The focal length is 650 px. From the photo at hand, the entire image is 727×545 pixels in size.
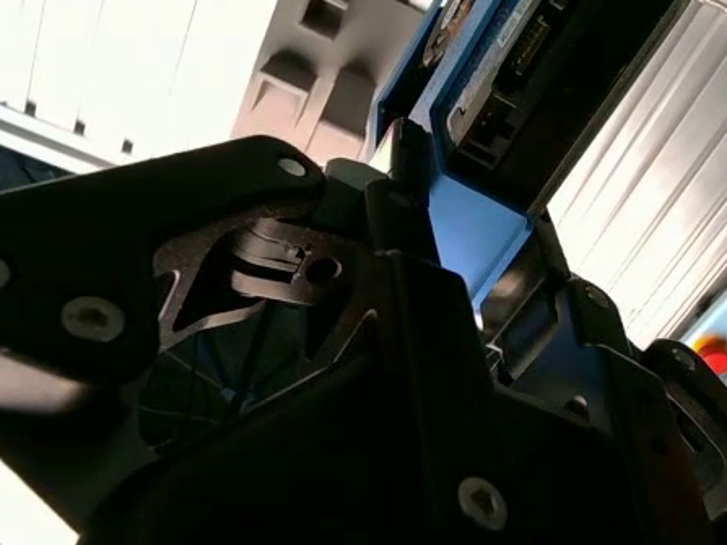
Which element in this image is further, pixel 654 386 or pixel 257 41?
pixel 257 41

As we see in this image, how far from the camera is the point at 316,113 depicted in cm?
50.6

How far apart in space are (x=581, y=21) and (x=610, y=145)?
16.52 inches

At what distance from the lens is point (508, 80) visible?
13.2 cm

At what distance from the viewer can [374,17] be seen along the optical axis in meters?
0.47

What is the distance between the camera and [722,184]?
1.709ft

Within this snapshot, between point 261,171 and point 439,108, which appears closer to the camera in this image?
point 261,171

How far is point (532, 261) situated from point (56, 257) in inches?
3.57

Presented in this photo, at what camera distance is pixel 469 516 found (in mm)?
65

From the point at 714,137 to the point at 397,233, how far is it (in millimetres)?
497

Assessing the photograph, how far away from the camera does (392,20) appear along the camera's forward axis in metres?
0.47

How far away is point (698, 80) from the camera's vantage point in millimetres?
476

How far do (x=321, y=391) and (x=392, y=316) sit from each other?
1.5 cm

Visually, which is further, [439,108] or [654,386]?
[439,108]

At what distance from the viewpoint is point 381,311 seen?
0.301ft

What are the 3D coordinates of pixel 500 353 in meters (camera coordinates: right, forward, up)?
(0.028, 0.128, -0.016)

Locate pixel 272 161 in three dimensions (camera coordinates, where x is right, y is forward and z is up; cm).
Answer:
(-1.5, 10.6, 1.8)

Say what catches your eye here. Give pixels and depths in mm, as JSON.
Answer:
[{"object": "disk", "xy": [553, 2], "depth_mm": 127}]
